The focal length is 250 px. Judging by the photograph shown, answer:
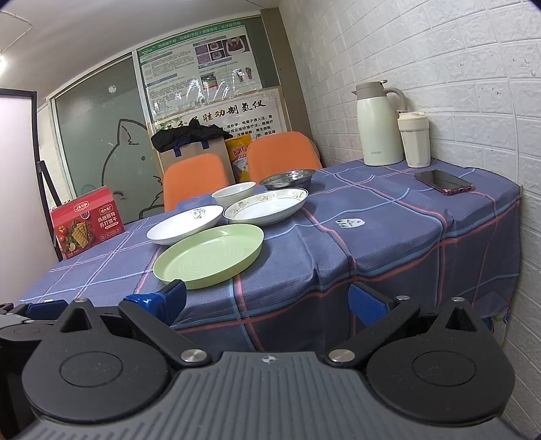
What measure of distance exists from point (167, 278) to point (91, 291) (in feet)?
0.554

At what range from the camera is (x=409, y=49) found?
0.497 meters

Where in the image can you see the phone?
[443,182]

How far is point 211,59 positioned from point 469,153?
159.0 centimetres

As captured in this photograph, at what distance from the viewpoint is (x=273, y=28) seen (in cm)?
136.4

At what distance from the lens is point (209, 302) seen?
0.903 ft

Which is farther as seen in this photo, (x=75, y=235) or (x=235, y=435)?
(x=75, y=235)

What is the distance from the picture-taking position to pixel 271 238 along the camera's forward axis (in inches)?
15.76

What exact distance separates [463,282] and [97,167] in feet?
6.900

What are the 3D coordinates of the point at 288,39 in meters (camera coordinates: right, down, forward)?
(0.115, -1.239, 1.396)

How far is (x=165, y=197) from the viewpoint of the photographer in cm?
119.5

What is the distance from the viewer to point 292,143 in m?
1.247

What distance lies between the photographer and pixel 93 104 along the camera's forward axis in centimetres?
138.9

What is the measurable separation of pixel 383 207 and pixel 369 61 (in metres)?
0.640

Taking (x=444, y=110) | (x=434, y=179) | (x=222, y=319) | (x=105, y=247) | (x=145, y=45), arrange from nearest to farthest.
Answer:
1. (x=222, y=319)
2. (x=434, y=179)
3. (x=444, y=110)
4. (x=105, y=247)
5. (x=145, y=45)

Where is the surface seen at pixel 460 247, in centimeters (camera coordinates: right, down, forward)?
(27.8, 3.8, 29.4)

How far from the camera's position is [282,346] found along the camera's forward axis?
0.297 m

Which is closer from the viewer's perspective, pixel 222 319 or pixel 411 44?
pixel 222 319
